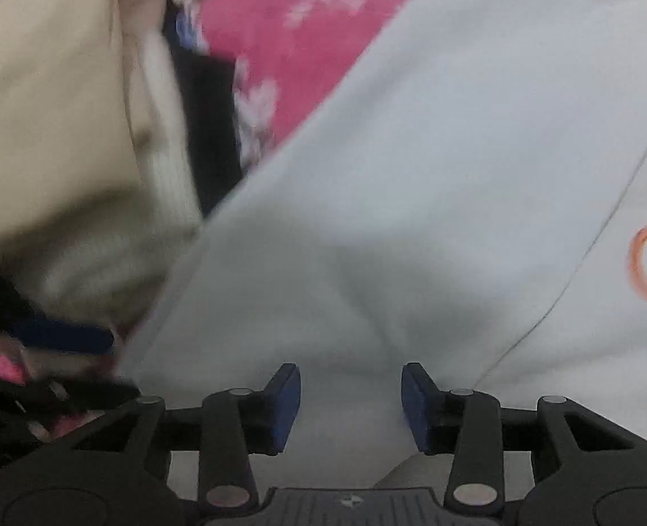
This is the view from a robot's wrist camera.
- What's the depth of the spot at pixel x=425, y=74 in this frame?
- It's roughly 0.227 m from the lens.
- Distance of the spot at pixel x=229, y=123 from the lens?
- Roughly 0.239 m from the viewpoint.
- what's the real distance the spot at pixel x=125, y=168 to the spot at pixel x=425, y=74
- Just about 0.174 m.
- How far is the spot at pixel x=189, y=315 from where the picture was taken?
- Depth: 0.201 m.
